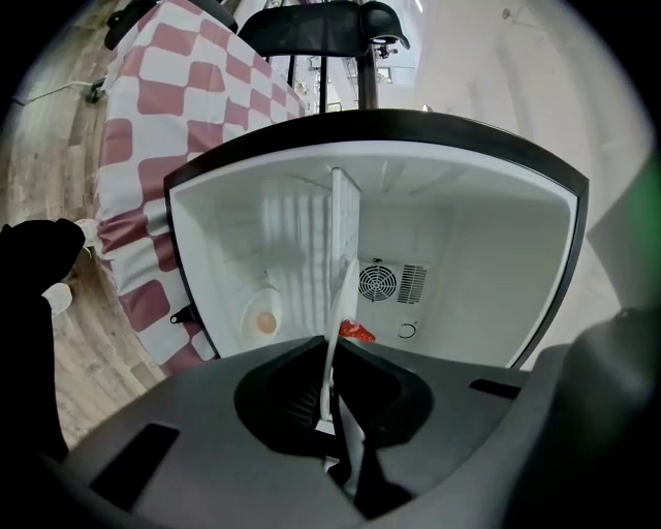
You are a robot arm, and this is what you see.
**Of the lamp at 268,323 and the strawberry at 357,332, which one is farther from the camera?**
lamp

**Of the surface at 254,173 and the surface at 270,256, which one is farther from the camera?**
surface at 270,256

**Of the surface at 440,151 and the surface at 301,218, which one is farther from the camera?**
surface at 301,218

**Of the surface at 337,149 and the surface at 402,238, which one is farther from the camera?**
surface at 402,238

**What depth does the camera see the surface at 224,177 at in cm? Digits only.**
11.5

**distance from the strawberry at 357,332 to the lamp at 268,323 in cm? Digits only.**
25.6

